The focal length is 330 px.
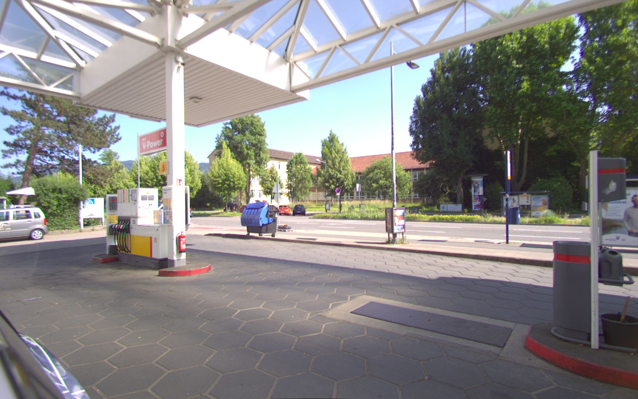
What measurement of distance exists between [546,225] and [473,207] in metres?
22.8

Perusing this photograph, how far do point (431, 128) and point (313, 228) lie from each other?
74.1 ft

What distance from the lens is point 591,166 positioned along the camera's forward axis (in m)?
32.8

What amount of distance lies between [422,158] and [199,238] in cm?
3049

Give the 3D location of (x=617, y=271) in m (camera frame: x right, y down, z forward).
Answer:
(6.39, 1.49, 6.97)

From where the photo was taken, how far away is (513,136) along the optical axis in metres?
34.1

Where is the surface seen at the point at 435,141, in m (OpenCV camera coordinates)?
(13.87, -6.29, 37.81)

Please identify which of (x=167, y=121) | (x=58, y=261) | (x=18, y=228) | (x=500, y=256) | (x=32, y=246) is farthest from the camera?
(x=18, y=228)

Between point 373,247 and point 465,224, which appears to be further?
point 465,224

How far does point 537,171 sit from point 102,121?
4678 centimetres

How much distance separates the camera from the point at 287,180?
237 feet

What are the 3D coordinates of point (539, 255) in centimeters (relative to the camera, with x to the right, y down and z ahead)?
(628, 155, 922)

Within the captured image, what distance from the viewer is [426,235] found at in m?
16.2

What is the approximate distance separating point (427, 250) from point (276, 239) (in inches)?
237

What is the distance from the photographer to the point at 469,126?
37.4 m

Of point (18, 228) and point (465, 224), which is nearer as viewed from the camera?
point (18, 228)

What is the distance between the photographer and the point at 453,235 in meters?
17.3

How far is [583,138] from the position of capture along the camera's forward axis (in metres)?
31.0

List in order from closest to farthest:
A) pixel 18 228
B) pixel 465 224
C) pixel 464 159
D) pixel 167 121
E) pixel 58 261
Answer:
1. pixel 167 121
2. pixel 58 261
3. pixel 18 228
4. pixel 465 224
5. pixel 464 159

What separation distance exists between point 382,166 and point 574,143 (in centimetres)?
2872

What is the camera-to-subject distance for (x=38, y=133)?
86.3ft

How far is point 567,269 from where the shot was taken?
24.0 feet
